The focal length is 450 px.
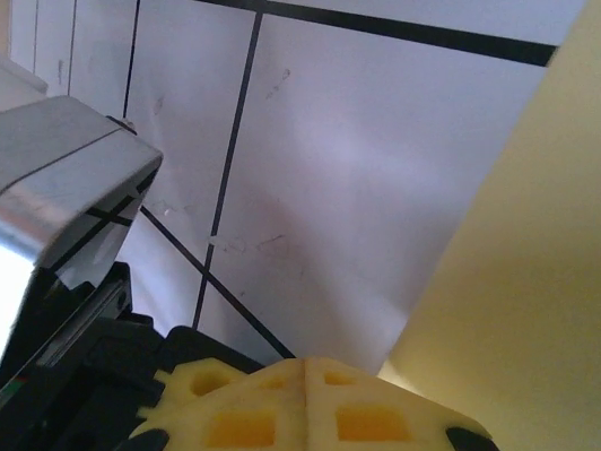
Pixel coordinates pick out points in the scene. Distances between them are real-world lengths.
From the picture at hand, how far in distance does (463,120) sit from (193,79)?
0.118m

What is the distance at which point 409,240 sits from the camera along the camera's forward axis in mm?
108

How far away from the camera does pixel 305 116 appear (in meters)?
0.132

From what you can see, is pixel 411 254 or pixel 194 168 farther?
pixel 194 168

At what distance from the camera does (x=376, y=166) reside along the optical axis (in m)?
0.114

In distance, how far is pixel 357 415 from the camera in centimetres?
7.1

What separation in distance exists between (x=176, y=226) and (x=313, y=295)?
0.284 ft

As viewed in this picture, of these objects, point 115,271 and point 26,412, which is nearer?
point 26,412

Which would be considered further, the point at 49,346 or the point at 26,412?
the point at 49,346

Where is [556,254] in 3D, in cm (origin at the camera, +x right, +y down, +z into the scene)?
(4.8, 0.6, 8.4)

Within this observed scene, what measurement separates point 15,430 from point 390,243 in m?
0.093

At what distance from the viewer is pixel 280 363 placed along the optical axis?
8.6cm

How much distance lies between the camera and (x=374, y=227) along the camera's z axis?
115mm

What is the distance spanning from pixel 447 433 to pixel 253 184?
106 mm

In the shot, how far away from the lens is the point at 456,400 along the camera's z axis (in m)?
0.101

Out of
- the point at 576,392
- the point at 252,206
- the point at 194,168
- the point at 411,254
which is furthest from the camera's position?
the point at 194,168

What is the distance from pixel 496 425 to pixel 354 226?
0.184ft

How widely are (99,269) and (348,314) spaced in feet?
0.242

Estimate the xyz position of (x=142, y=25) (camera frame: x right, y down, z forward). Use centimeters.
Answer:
(-7.5, -9.5, 20.8)

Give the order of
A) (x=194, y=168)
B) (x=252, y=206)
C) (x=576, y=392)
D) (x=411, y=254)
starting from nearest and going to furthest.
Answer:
(x=576, y=392) < (x=411, y=254) < (x=252, y=206) < (x=194, y=168)

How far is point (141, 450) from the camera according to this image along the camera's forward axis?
6.0 centimetres

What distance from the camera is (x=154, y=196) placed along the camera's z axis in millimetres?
209

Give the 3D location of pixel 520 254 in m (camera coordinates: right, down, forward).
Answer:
(0.044, 0.006, 0.089)
